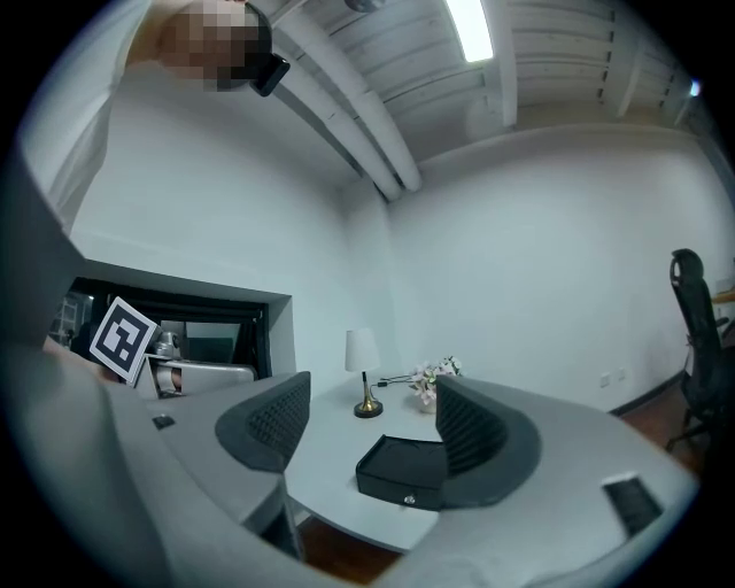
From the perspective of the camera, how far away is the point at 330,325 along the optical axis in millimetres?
1139

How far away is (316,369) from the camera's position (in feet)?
3.11

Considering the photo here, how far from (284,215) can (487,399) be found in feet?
3.98

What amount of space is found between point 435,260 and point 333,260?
80.7cm

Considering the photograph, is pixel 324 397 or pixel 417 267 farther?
pixel 417 267

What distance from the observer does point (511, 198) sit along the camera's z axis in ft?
3.29

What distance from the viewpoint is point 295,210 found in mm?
1073

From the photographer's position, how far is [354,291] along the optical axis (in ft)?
4.71

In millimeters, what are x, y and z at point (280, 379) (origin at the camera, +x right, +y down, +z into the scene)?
(-45, 45, 77)

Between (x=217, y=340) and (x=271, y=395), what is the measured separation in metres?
1.81

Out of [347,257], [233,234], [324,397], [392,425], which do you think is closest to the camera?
[392,425]

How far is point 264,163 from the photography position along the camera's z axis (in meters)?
0.88

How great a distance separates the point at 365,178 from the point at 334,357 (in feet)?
5.32

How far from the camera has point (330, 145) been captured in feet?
3.83

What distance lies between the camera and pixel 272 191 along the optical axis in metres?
0.92

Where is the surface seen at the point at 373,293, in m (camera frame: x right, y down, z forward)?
(0.036, 0.019, 1.338)

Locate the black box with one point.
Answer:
[402,470]

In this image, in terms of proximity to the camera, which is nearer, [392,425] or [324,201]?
[392,425]
